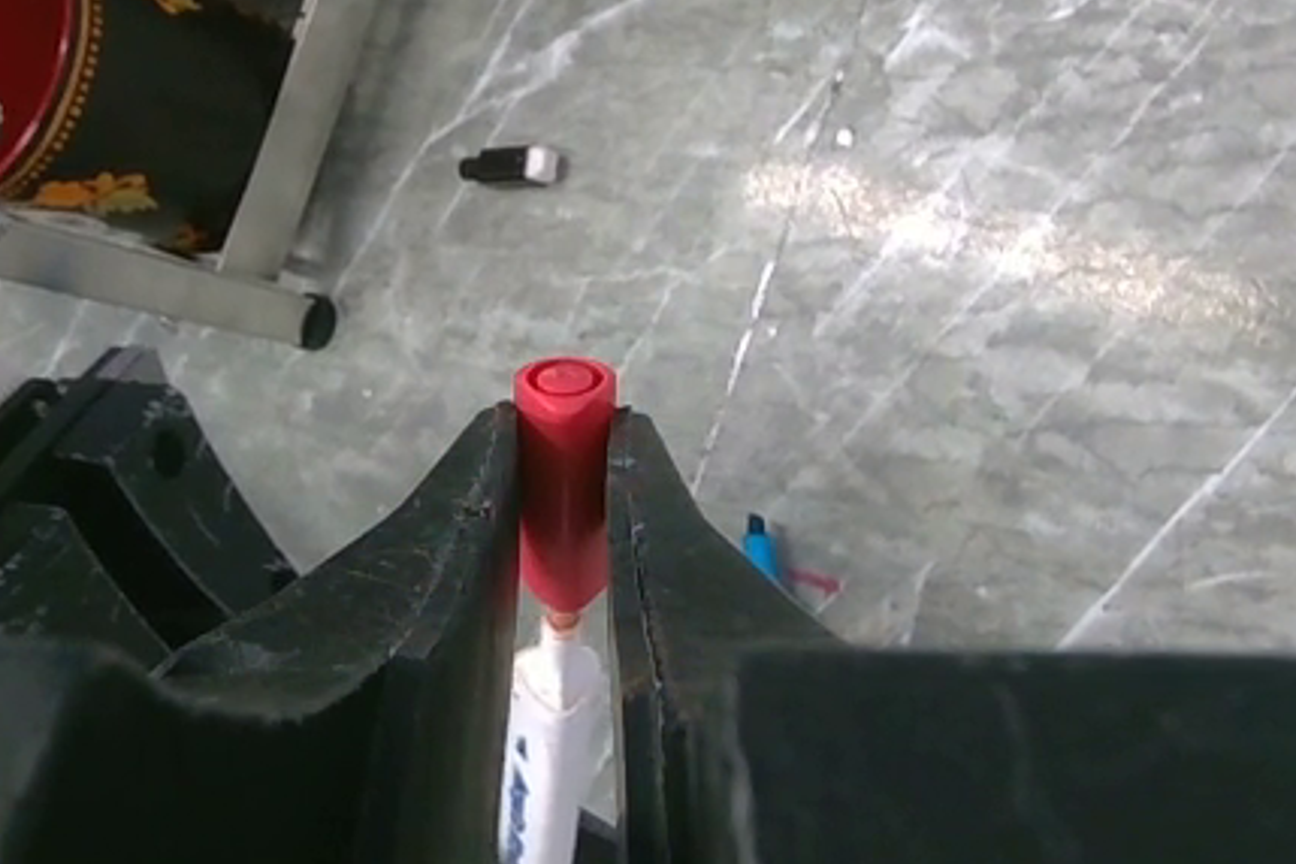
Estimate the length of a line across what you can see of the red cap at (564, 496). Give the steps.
Actual span ≈ 3.2 cm
Edges: (564, 361), (564, 611)
Apparent span = 611 - 361 = 250 px
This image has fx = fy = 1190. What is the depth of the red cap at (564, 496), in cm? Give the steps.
Depth = focal length * actual span / apparent span = 1190 * 3.2 / 250 = 15.2 cm
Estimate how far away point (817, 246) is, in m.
0.357
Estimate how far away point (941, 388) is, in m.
0.327
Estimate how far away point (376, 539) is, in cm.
10.2
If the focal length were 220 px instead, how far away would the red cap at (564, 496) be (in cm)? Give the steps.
Depth = focal length * actual span / apparent span = 220 * 3.2 / 250 = 2.8 cm
